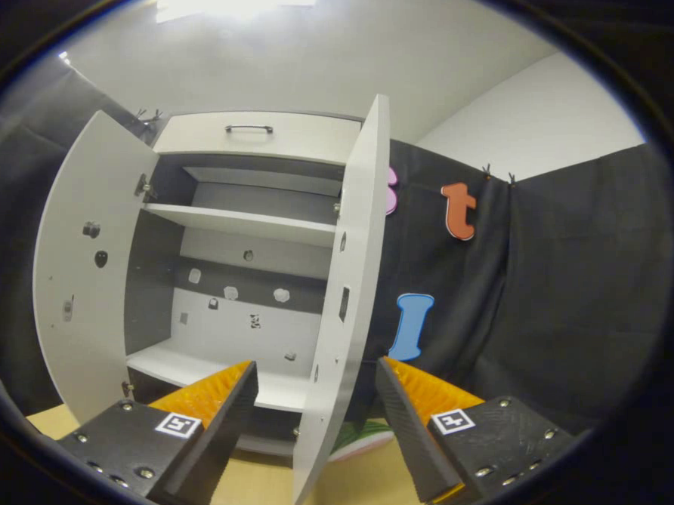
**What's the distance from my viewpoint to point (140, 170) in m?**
roughly 0.391 m

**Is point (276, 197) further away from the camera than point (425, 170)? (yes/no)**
no

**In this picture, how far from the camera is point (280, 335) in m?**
roughly 0.728 m

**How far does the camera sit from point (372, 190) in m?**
roughly 0.233 m

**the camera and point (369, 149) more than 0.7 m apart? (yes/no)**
no

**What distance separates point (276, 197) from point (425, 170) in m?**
roughly 0.622 m

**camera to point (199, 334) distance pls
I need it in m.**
roughly 0.683 m

